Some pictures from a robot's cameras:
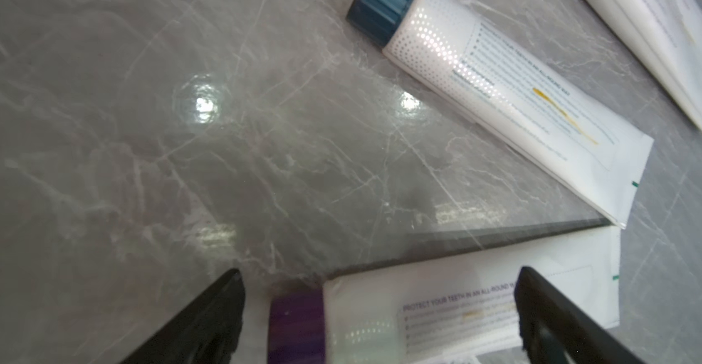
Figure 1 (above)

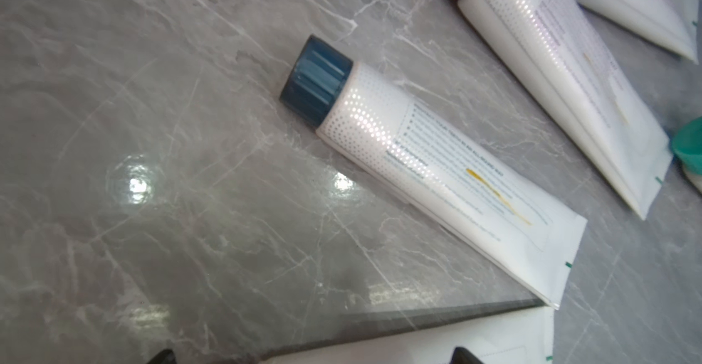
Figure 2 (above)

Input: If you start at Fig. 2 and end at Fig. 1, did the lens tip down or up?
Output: down
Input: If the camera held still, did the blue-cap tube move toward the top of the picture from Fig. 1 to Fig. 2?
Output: no
